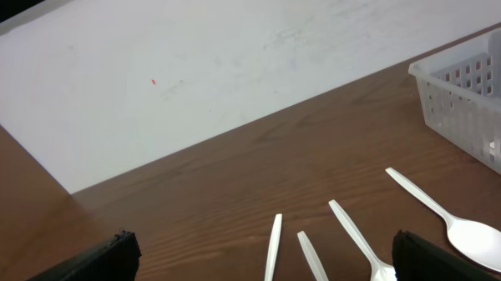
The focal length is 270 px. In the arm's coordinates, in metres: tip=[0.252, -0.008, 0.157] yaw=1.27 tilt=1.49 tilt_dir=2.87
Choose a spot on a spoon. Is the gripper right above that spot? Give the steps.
Spoon: pixel (480, 242)
Going straight down, the gripper lands: below the image
Offset right in the image ≈ 0.132 m
Offset up in the image ≈ 0.086 m
Image right, in the arm's axes = (cos(yaw), sin(yaw)) = (cos(1.27), sin(1.27)) = (0.296, 0.955)
Image up, in the arm's axes = (-sin(yaw), cos(yaw)) = (-0.955, 0.296)
Move = offset right * image right + offset up * image up = 0.132 * (0.296, 0.955) + 0.086 * (-0.955, 0.296) = (-0.043, 0.152) m
New position = tip + move = (0.252, -0.008) + (-0.043, 0.152) = (0.209, 0.144) m
Length of the move = sqrt((-0.043)^2 + 0.152^2) = 0.158 m
Lined up (within 0.02 m)? 0.158 >= 0.02, so no
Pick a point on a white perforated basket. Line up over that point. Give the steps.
White perforated basket: pixel (471, 76)
Going straight down, the gripper lands: below the image
Offset right in the image ≈ 0.249 m
Offset up in the image ≈ 0.288 m
Image right, in the arm's axes = (cos(yaw), sin(yaw)) = (cos(1.27), sin(1.27)) = (0.296, 0.955)
Image up, in the arm's axes = (-sin(yaw), cos(yaw)) = (-0.955, 0.296)
Move = offset right * image right + offset up * image up = 0.249 * (0.296, 0.955) + 0.288 * (-0.955, 0.296) = (-0.201, 0.323) m
New position = tip + move = (0.252, -0.008) + (-0.201, 0.323) = (0.051, 0.315) m
Length of the move = sqrt((-0.201)^2 + 0.323^2) = 0.380 m
Lined up already (within 0.02 m)? 0.380 >= 0.02, so no
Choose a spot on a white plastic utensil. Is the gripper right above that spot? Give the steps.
White plastic utensil: pixel (313, 259)
Going straight down, the gripper lands: below the image
Offset right in the image ≈ -0.007 m
Offset up in the image ≈ 0.114 m
Image right, in the arm's axes = (cos(yaw), sin(yaw)) = (cos(1.27), sin(1.27)) = (0.296, 0.955)
Image up, in the arm's axes = (-sin(yaw), cos(yaw)) = (-0.955, 0.296)
Move = offset right * image right + offset up * image up = -0.007 * (0.296, 0.955) + 0.114 * (-0.955, 0.296) = (-0.111, 0.027) m
New position = tip + move = (0.252, -0.008) + (-0.111, 0.027) = (0.141, 0.019) m
Length of the move = sqrt((-0.111)^2 + 0.027^2) = 0.114 m
Lined up (within 0.02 m)? 0.114 >= 0.02, so no
